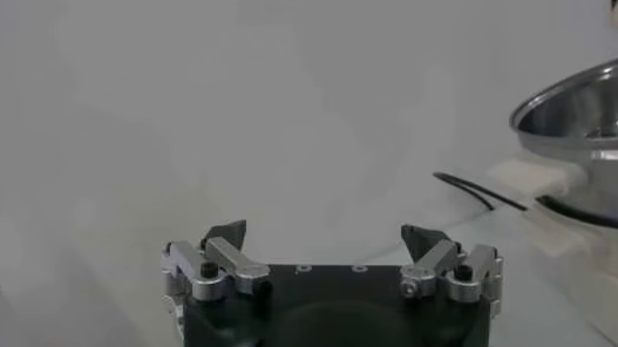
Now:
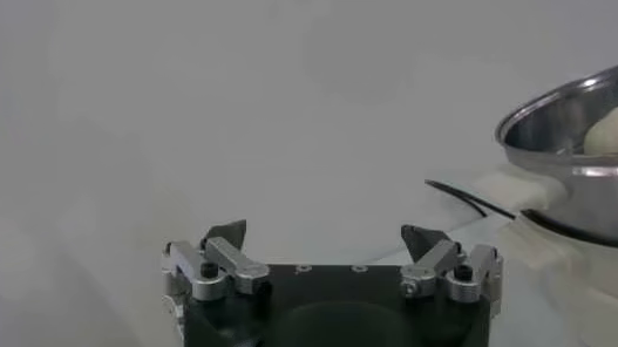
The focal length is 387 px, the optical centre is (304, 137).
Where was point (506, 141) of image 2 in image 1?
[520, 128]
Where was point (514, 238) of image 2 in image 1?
[529, 226]
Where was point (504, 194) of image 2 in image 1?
[521, 181]
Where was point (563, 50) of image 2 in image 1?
[573, 41]
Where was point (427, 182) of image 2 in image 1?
[435, 174]
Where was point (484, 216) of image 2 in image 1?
[492, 209]
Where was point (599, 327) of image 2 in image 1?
[617, 315]
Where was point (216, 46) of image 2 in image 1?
[223, 36]
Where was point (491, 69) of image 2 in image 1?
[501, 60]
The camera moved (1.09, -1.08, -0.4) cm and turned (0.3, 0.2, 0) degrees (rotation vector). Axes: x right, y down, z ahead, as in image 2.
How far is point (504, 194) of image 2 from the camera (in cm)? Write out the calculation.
In image 1: (521, 181)
Lens distortion: small
With the camera's turn undone = (521, 181) rotated by (-0.3, -0.2, 0) degrees = (519, 183)
Disparity in x = 519 - 504 = 15 px
Pixels from centre = 519 - 304 = 215 px
Depth = (focal length * move right - pixels from centre * move ahead) / disparity = (387 * 1.09 - 215 * (-0.4)) / 15 = (421.83 - (-86)) / 15 = 507.83 / 15 = 33.9 cm
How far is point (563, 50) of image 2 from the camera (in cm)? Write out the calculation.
In image 1: (573, 41)
Lens distortion: small
With the camera's turn undone = (573, 41) rotated by (-0.3, -0.2, 0) degrees = (571, 43)
Disparity in x = 571 - 563 = 8 px, too small to triangulate
Estimated depth ~ 65.2 cm
